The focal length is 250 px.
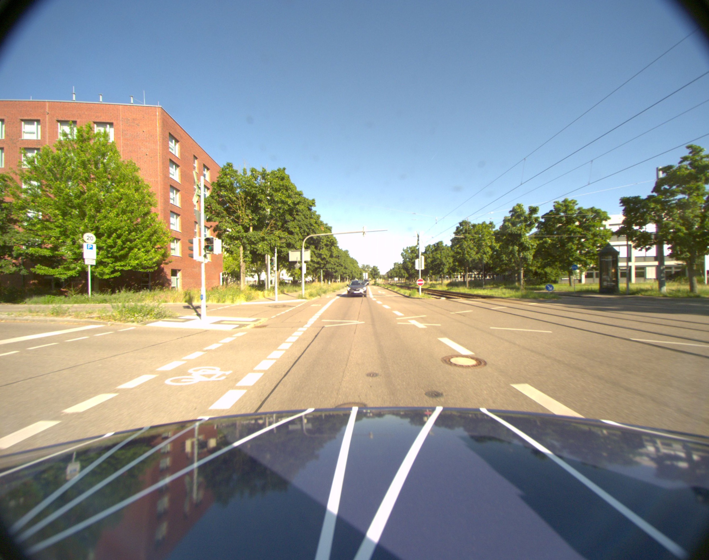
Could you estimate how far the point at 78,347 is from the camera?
622 cm

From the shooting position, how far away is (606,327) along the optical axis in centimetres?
808

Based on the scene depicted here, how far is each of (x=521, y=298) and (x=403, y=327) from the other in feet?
50.5

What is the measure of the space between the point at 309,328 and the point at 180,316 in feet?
21.6

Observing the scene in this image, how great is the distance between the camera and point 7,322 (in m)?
8.62

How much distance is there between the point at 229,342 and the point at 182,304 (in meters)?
9.94

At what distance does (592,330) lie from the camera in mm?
7755

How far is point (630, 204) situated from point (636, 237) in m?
3.40

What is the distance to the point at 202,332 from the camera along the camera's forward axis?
27.2 feet

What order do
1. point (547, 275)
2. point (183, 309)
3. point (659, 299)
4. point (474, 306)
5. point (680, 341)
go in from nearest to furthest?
1. point (680, 341)
2. point (183, 309)
3. point (474, 306)
4. point (659, 299)
5. point (547, 275)

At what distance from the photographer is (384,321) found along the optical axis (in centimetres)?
994

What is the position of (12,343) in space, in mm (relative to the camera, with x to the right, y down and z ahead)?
(-8951, 1583, 6482)

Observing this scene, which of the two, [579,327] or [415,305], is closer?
[579,327]

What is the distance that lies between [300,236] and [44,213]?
17665mm

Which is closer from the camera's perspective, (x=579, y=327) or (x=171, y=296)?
(x=579, y=327)

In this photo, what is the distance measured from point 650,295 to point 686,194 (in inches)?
338

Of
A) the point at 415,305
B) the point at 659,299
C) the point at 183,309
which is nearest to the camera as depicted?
the point at 183,309

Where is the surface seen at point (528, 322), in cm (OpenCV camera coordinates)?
(642, 148, 926)

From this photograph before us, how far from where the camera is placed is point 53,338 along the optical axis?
7.04 metres

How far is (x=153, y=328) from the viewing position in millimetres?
8535

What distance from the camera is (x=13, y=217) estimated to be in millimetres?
16328

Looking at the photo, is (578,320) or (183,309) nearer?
(578,320)

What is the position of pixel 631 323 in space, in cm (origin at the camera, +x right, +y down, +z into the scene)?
(1003, 146, 905)
